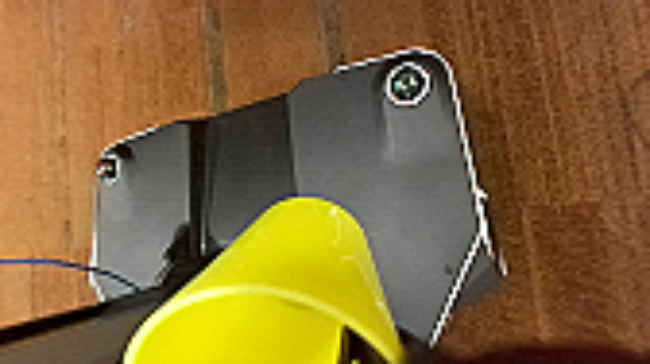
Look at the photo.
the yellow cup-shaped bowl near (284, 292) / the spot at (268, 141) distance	462 mm.
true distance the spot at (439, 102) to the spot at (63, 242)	1184 mm.
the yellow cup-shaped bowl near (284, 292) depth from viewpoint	91 mm.
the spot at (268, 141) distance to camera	538 mm.
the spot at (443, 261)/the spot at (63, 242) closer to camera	The spot at (443, 261).
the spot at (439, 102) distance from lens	417 mm.
